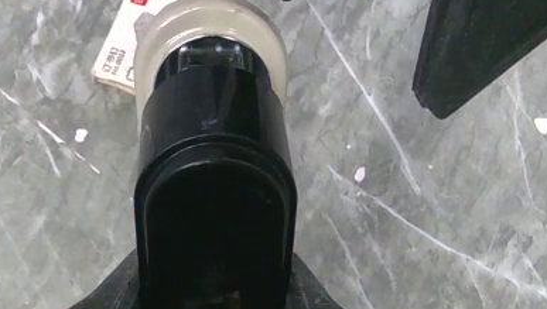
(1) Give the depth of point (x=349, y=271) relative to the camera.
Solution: approx. 0.305 metres
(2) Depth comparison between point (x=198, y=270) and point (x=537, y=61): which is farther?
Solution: point (x=537, y=61)
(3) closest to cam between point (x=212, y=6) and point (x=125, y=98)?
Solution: point (x=212, y=6)
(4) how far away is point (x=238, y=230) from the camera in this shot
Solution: approx. 0.102 metres
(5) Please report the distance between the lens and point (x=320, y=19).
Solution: approx. 0.335 metres
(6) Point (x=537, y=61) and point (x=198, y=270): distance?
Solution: approx. 0.297 metres
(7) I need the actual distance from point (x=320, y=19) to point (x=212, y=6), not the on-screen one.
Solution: approx. 0.203 metres
